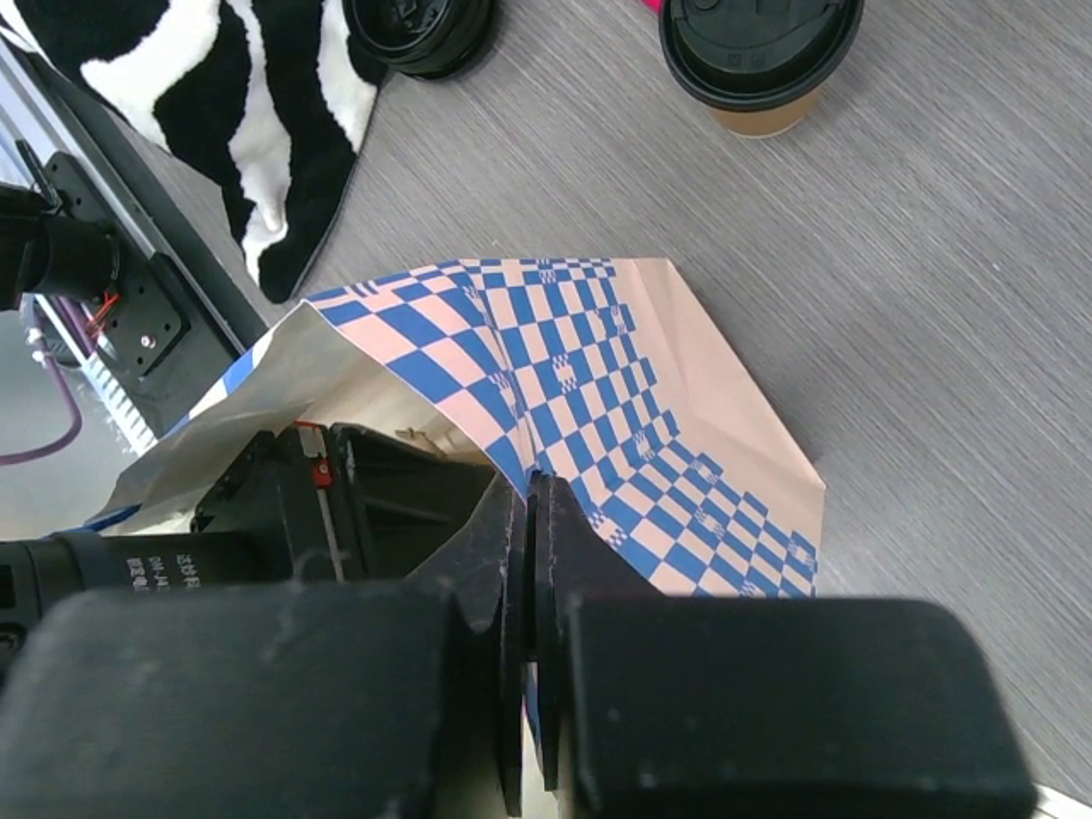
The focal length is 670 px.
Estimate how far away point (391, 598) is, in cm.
3.5
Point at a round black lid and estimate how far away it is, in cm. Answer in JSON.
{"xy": [753, 55], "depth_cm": 28.7}
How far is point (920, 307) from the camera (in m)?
0.365
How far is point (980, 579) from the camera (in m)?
0.363
